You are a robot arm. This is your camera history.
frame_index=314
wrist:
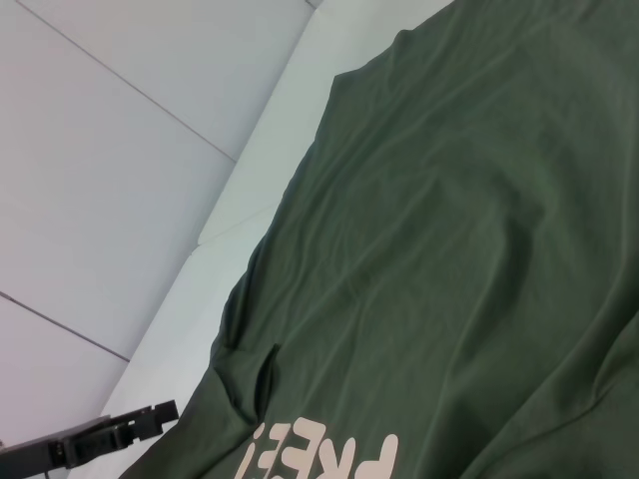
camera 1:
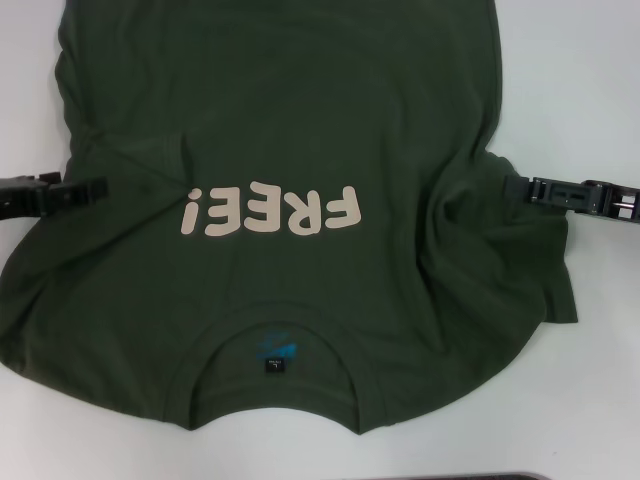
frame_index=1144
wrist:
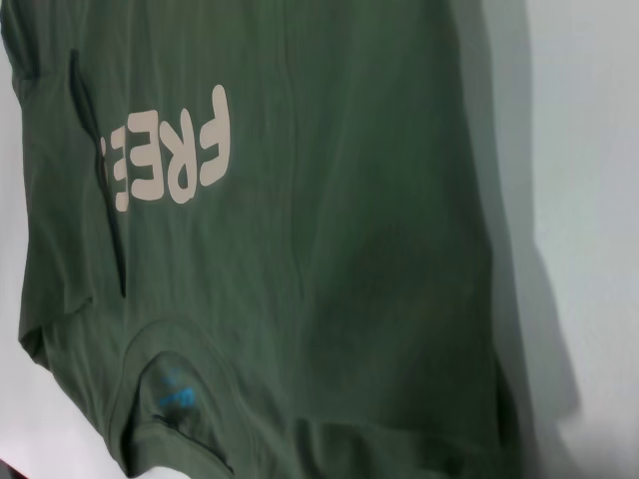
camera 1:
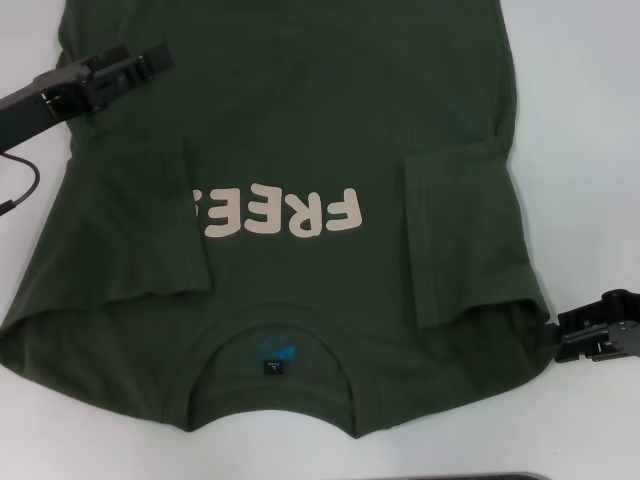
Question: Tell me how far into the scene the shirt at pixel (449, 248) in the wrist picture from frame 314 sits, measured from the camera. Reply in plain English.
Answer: From where the picture was taken, the shirt at pixel (449, 248) in the wrist picture from frame 314 is about 15.3 inches away.

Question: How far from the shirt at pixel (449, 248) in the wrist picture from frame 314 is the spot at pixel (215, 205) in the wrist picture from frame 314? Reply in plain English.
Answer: A string stretched from the spot at pixel (215, 205) in the wrist picture from frame 314 to the shirt at pixel (449, 248) in the wrist picture from frame 314 would measure 28.0 inches.

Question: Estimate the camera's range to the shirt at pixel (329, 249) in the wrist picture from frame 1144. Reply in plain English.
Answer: The shirt at pixel (329, 249) in the wrist picture from frame 1144 is at a depth of 9.0 inches.

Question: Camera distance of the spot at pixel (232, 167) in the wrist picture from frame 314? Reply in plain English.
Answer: The camera sees the spot at pixel (232, 167) in the wrist picture from frame 314 at a depth of 42.2 inches.

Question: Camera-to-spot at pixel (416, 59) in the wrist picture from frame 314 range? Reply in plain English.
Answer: From where the picture was taken, the spot at pixel (416, 59) in the wrist picture from frame 314 is about 24.3 inches away.

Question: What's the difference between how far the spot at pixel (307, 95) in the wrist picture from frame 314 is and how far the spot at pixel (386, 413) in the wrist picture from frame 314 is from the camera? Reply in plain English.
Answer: From the viewpoint, the spot at pixel (307, 95) in the wrist picture from frame 314 is farther than the spot at pixel (386, 413) in the wrist picture from frame 314 by approximately 22.1 inches.

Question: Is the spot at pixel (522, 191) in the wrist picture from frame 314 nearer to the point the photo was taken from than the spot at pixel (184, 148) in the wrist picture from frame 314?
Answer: yes

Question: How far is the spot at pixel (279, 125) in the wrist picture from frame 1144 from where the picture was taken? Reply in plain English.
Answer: The photo places the spot at pixel (279, 125) in the wrist picture from frame 1144 at a depth of 10.7 inches.

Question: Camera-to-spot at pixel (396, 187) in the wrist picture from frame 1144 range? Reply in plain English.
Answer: The camera sees the spot at pixel (396, 187) in the wrist picture from frame 1144 at a depth of 8.2 inches.

